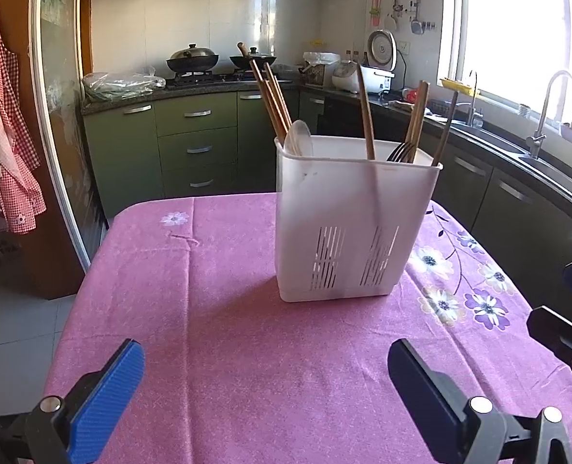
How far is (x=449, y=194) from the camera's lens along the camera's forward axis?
941mm

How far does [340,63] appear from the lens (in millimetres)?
1451

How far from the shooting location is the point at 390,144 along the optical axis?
0.908 feet

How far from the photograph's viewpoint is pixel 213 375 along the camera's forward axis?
22.5 cm

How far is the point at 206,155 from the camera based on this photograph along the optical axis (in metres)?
1.690

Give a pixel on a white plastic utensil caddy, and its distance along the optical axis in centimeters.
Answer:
(346, 225), 25.2 centimeters

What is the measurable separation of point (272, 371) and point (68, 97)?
1550mm

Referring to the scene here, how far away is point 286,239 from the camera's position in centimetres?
25.7

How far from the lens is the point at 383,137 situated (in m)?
1.182

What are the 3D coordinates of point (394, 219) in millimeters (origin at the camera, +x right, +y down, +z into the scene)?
(97, -13, 255)

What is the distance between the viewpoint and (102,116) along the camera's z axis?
1.280 metres

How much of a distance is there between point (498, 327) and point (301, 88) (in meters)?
1.714

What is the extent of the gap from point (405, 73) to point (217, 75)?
1.179m

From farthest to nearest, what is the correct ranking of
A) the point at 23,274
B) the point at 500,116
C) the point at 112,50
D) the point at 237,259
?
the point at 112,50 > the point at 23,274 > the point at 500,116 > the point at 237,259

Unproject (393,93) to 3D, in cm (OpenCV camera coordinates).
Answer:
(63.9, -82.8, 154.2)

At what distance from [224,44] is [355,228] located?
7.016 feet

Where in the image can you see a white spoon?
(298, 138)

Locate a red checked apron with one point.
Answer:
(7,128)

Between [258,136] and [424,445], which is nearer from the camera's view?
[424,445]

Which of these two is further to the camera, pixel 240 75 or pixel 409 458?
pixel 240 75

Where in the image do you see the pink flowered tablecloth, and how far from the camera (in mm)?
(230, 331), 267 mm

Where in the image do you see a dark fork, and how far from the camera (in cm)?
[401,150], 27.5 cm
